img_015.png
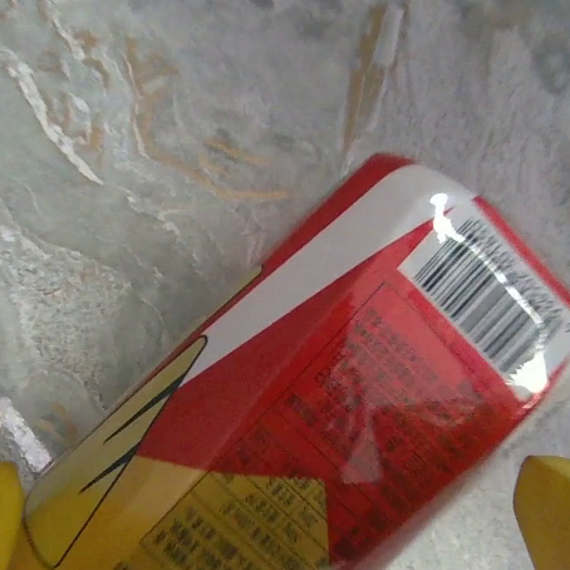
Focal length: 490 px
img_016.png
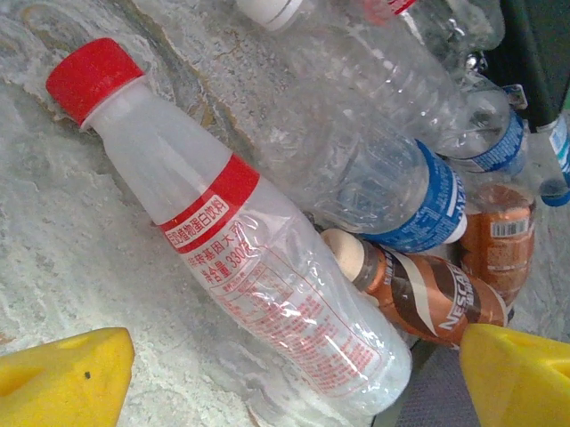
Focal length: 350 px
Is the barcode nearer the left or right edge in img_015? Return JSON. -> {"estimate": "right"}
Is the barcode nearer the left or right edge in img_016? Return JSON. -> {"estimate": "right"}
